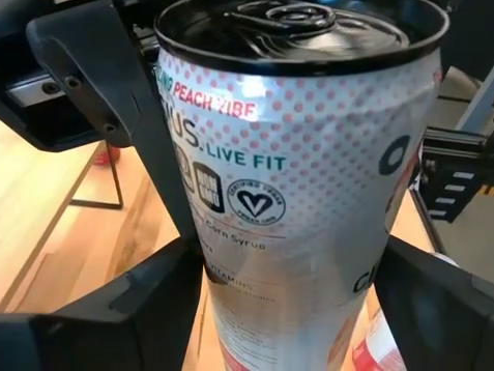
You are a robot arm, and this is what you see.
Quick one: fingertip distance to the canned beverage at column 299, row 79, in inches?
2.7

